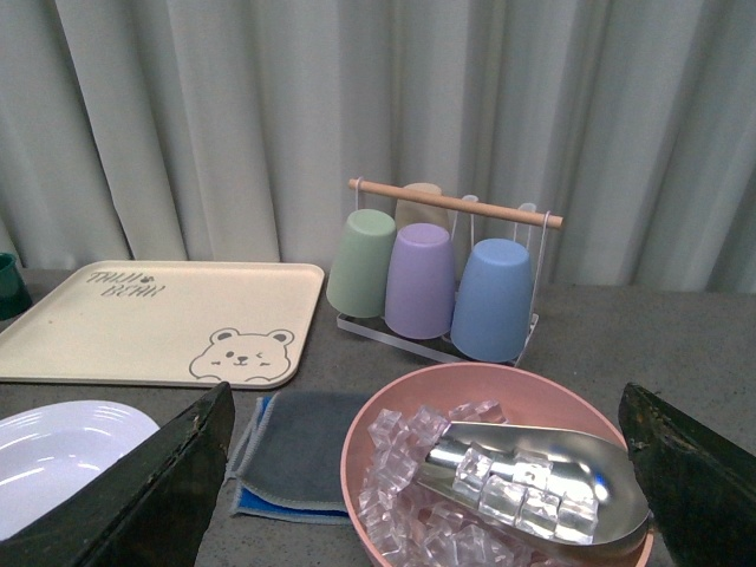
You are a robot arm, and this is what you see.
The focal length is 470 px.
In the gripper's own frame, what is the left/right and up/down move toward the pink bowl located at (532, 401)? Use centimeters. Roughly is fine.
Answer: right 12 cm and down 20 cm
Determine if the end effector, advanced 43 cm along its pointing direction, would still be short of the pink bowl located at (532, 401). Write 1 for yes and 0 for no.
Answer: 0
